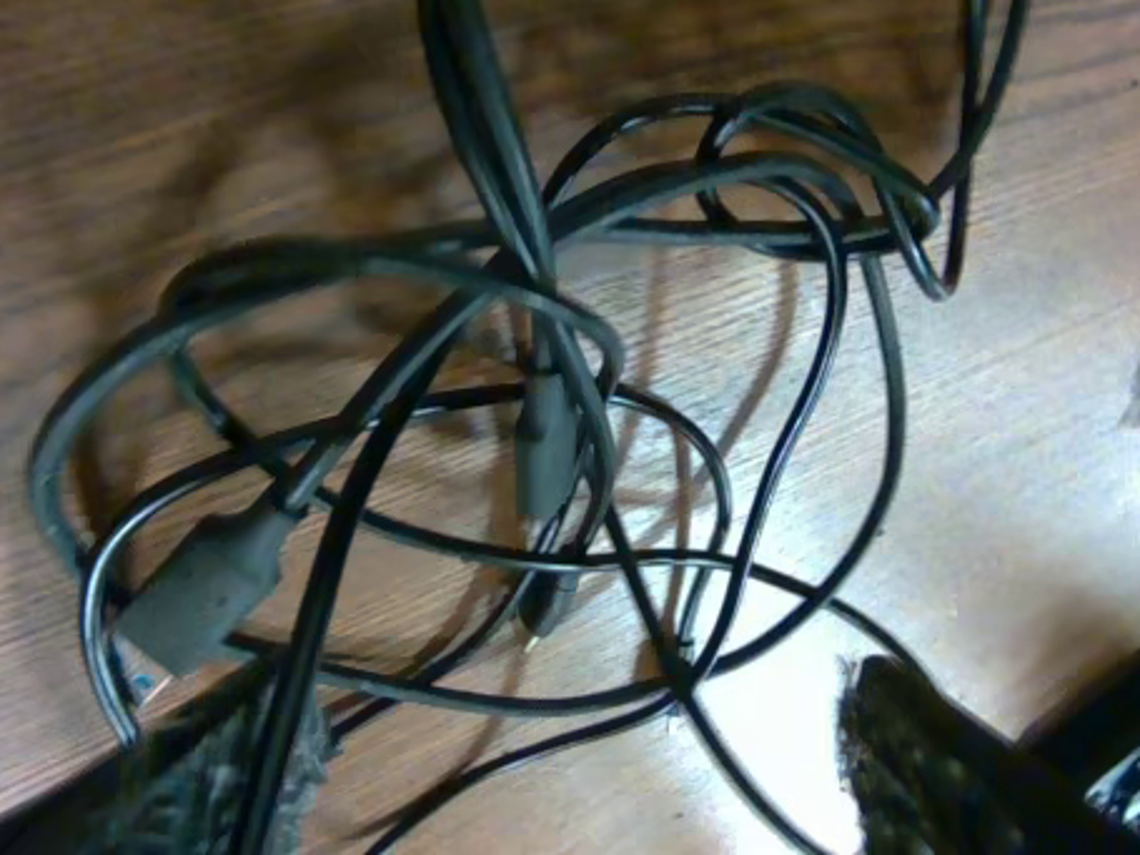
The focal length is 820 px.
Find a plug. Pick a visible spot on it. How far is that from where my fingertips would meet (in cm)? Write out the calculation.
Where the fingertips would meet: pixel (589, 692), depth ≈ 9.5 cm
Plug: pixel (214, 577), depth ≈ 12.9 cm
Ahead = object depth - fingertip depth = 12.9 - 9.5 = 3.4 cm
Right of the fingertips ≈ -6.0 cm
Down from the fingertips ≈ -0.6 cm
Straight-line distance = sqrt(ahead^2 + right^2 + down^2) = sqrt(3.4^2 + (-6.0)^2 + (-0.6)^2) = 6.9 cm
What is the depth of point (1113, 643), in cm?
39.5
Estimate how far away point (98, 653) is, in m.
0.130
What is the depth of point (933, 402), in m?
0.225
